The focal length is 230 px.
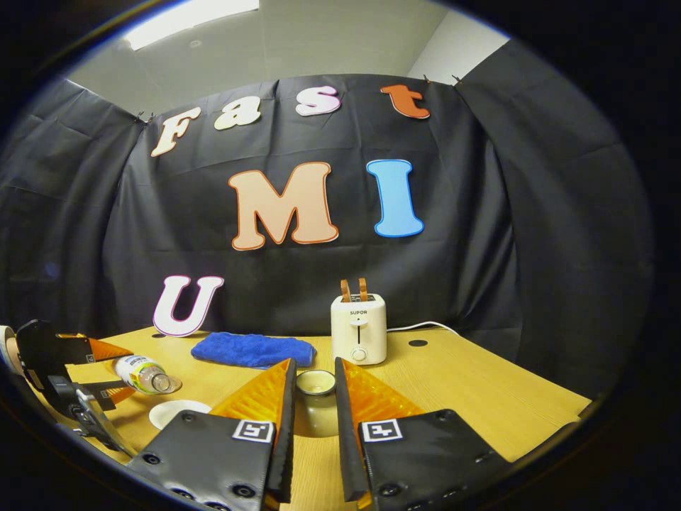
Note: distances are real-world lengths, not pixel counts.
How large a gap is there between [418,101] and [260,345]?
4.198ft

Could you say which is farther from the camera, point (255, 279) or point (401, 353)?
point (255, 279)

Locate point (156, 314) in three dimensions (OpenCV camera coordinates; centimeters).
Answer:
(-73.3, 27.0, 66.8)

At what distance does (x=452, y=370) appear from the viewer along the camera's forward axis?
378 mm

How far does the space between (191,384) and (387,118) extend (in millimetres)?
1192

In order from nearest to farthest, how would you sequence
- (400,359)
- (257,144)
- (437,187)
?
(400,359), (437,187), (257,144)

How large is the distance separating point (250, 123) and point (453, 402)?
1270 mm

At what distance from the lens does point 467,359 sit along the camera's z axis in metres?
0.417

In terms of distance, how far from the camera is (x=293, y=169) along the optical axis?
773 millimetres

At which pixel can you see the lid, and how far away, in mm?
[317,404], 102 mm

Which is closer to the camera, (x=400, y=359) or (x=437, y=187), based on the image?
(x=400, y=359)

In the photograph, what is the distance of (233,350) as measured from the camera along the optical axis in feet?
1.662

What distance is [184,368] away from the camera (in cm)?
39.8

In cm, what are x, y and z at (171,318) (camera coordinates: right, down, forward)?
(-64.3, 27.4, 66.9)

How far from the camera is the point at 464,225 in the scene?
0.673 m

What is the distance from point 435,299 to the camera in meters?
0.683

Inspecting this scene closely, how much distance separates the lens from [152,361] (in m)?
0.266

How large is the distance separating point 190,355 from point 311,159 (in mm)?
850
